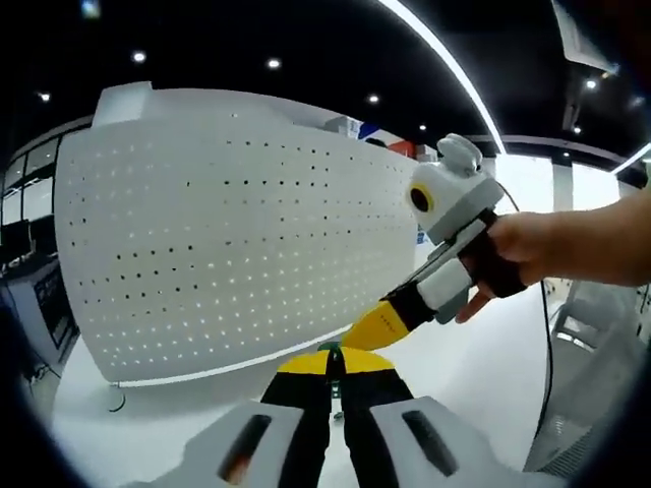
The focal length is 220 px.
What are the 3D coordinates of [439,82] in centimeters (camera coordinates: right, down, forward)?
(165.8, -252.1, 221.1)

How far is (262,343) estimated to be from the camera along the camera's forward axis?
1.025ft

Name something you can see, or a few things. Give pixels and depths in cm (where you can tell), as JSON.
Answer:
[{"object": "cable", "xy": [550, 356]}, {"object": "white perforated mounting plate", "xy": [224, 234], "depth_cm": 25.1}]

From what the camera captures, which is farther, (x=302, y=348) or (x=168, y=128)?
(x=302, y=348)

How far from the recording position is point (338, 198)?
350 millimetres

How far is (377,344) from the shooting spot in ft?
0.422

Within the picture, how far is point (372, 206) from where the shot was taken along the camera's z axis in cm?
40.5

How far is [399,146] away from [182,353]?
489.2 cm

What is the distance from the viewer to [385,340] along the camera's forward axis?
0.417ft

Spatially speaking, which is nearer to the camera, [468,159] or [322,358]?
[322,358]

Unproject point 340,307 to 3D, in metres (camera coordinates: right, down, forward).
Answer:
(0.018, 0.112, 0.402)

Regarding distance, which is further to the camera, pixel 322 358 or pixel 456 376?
pixel 456 376

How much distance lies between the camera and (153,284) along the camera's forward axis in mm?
199

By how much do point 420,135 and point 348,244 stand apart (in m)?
4.942

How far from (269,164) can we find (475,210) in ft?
0.817

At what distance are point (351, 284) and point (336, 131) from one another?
2.828 meters

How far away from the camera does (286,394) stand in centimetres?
6.2

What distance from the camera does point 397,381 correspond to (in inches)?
2.73
